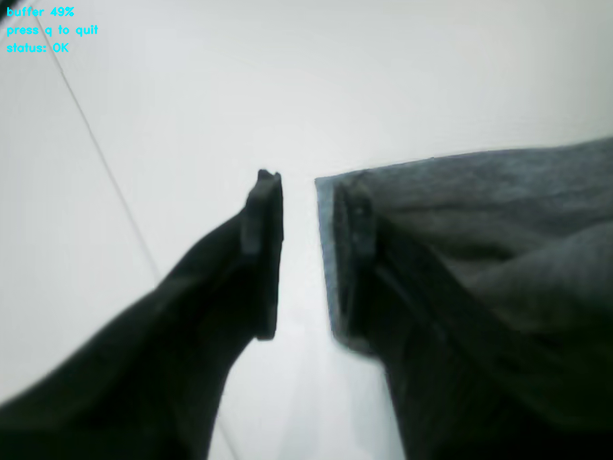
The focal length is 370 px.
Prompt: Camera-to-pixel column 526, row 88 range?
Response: 16.5 cm.

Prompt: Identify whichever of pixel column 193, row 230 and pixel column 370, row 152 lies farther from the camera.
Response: Pixel column 193, row 230.

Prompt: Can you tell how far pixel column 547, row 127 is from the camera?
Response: 15.8 cm.

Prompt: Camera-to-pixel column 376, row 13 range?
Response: 20.1 cm.

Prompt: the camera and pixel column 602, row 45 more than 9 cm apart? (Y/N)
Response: Y.

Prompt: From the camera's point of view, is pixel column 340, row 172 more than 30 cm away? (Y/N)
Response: N.

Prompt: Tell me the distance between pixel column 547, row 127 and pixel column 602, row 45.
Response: 4.3 cm.

